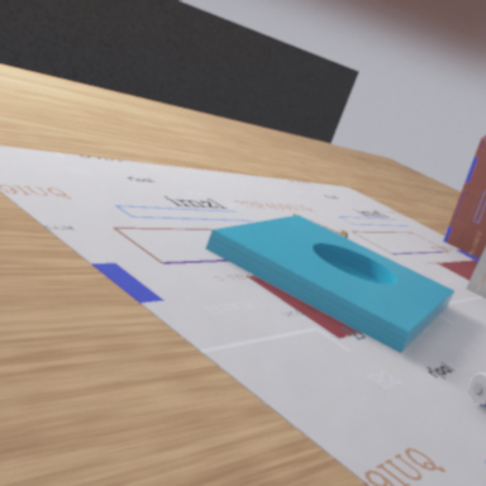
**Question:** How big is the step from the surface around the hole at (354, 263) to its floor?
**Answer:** approx. 10 millimetres

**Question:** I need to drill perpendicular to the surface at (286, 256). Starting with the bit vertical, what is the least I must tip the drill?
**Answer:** approx. 0 deg

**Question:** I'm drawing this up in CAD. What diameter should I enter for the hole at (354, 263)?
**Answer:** approx. 53 millimetres

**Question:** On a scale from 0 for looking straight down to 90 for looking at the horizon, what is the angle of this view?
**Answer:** approx. 73 deg

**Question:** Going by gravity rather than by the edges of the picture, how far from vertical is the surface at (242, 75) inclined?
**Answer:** approx. 0 deg

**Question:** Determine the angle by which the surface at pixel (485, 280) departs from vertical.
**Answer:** approx. 0 deg

